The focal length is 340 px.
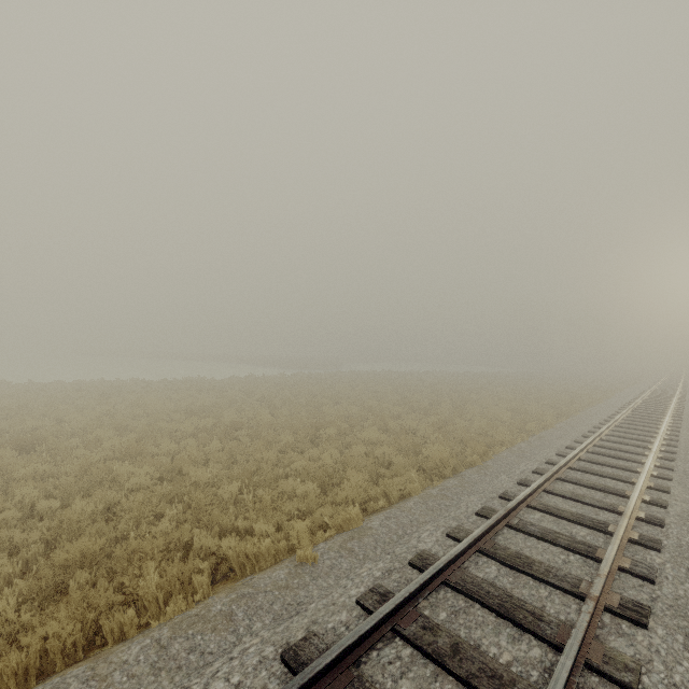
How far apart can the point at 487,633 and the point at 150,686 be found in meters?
3.43

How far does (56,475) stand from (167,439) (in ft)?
10.3

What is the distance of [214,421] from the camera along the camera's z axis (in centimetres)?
1423

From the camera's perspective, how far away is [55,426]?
11.5 metres

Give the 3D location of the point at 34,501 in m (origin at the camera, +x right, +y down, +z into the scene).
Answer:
(-6.42, 3.25, 7.14)

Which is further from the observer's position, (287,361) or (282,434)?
(287,361)

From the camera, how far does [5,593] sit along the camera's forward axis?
456 centimetres

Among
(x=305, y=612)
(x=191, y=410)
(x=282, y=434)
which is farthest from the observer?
(x=191, y=410)

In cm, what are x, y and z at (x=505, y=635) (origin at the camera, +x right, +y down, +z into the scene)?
(176, 318, 376)

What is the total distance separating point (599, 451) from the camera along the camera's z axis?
10.6 meters

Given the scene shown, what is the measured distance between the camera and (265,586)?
4586 mm

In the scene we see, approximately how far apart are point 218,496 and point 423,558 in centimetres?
498

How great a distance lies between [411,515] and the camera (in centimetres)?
664

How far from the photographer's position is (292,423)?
48.0 ft

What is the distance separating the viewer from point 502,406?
1948 cm

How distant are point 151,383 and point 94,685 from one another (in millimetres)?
22903

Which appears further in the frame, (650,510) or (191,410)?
(191,410)

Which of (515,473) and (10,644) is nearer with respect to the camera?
(10,644)

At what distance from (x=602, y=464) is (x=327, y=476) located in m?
7.53

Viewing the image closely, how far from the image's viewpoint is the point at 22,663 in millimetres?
3492

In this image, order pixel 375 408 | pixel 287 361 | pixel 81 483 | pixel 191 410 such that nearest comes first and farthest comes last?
1. pixel 81 483
2. pixel 191 410
3. pixel 375 408
4. pixel 287 361

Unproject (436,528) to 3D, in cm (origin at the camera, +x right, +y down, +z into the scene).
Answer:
(159, 318, 596)
